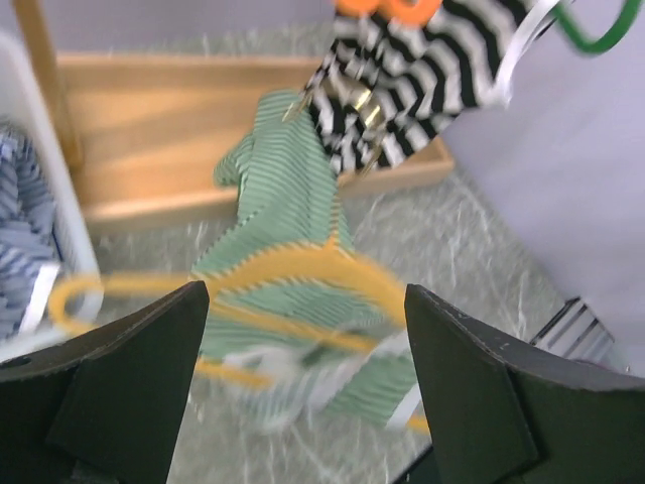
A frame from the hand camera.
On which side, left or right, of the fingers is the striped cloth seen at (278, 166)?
Left

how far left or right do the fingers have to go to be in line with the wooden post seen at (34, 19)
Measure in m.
0.223 m left

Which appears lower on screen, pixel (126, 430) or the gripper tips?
Pixel (126, 430)

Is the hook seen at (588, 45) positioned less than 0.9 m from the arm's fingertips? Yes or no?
Yes

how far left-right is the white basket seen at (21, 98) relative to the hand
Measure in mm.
310 mm left

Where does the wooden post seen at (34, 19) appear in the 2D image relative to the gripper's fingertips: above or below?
Above

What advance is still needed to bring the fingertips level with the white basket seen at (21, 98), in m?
0.290 m

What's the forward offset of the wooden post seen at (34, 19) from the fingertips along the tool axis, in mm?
247 mm

